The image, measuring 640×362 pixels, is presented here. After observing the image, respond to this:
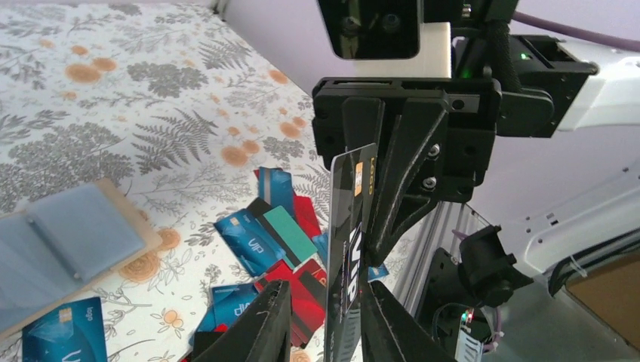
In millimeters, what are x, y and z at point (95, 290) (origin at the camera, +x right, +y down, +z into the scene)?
(-214, 105, 306)

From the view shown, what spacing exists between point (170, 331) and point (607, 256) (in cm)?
71.3

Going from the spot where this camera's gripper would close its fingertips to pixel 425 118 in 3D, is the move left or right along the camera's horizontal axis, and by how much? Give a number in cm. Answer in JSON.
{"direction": "right", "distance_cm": 4.6}

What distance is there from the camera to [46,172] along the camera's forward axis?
1.152 ft

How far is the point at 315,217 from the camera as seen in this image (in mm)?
503

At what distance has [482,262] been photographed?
1.411 ft

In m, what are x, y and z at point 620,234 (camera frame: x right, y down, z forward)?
(0.322, 0.058, 0.348)

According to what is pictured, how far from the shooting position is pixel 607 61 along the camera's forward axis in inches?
9.01

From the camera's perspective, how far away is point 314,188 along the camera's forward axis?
0.548 m

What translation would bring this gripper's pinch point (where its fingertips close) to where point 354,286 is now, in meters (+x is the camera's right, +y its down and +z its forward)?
(0.010, 0.004, 0.021)

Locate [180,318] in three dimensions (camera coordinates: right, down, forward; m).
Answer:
(-0.143, 0.140, 0.327)

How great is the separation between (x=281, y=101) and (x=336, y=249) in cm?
60.5

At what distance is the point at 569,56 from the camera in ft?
0.762

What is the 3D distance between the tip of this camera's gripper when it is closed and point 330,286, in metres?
0.004

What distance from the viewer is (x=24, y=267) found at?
282 millimetres

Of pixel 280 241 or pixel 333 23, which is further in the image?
pixel 280 241

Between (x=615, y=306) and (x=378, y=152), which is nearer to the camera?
(x=378, y=152)

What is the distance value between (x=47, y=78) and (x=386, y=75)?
0.472 meters

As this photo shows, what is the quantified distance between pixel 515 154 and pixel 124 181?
696 mm

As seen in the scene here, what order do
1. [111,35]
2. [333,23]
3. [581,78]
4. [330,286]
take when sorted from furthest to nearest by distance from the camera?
[111,35] > [581,78] > [333,23] > [330,286]

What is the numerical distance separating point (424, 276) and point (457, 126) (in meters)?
0.430

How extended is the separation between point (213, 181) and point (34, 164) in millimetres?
194

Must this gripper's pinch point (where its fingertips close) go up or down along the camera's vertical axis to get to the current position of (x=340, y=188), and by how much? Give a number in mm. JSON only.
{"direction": "up", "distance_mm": 32}

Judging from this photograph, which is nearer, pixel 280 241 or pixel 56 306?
pixel 56 306

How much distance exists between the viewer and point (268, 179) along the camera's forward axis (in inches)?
19.89

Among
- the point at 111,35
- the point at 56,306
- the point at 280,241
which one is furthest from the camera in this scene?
the point at 111,35

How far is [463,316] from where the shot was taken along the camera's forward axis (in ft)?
1.618
